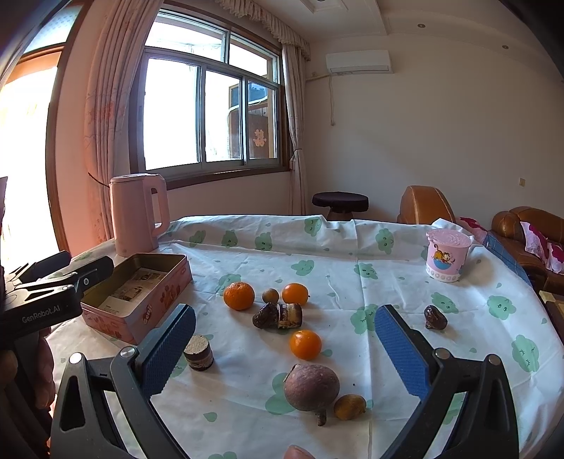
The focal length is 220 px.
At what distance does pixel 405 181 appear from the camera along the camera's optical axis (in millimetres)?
2142

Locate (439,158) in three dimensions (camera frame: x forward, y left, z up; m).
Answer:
(1.837, -1.748, 0.950)

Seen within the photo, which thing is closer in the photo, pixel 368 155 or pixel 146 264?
pixel 146 264

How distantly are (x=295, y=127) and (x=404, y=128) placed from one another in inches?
49.99

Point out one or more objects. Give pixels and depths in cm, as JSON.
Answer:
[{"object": "open tin", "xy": [141, 282], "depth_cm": 37.2}]

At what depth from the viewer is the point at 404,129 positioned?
1938 mm

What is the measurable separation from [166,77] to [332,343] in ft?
5.92

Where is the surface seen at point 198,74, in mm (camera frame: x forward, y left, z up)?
(1252, 694, 1361)

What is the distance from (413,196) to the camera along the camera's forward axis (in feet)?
4.16

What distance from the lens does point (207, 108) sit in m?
1.47

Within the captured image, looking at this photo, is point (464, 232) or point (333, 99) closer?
point (464, 232)

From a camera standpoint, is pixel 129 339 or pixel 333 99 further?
pixel 333 99

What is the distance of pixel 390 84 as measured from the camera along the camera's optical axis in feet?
5.89

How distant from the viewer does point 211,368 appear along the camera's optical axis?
20.7 centimetres

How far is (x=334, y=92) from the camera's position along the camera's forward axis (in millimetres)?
2162

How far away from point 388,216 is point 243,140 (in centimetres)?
184.4

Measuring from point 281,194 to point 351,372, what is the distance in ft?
7.65

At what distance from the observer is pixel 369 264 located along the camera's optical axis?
1.422 ft
